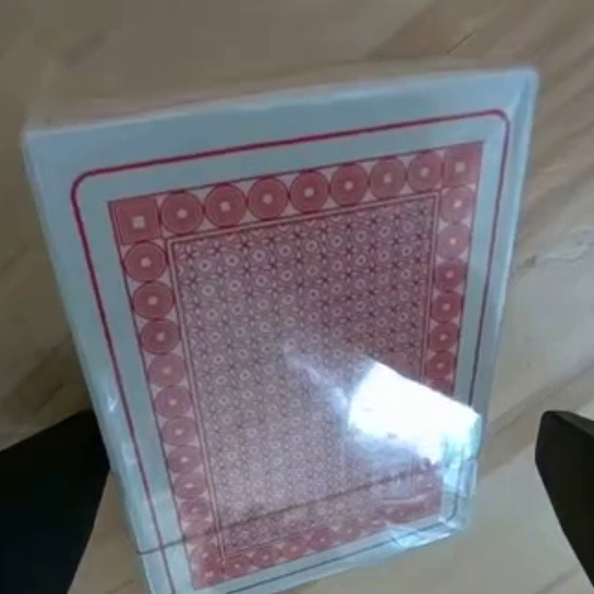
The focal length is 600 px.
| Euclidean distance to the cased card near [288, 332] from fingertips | 26 mm. |
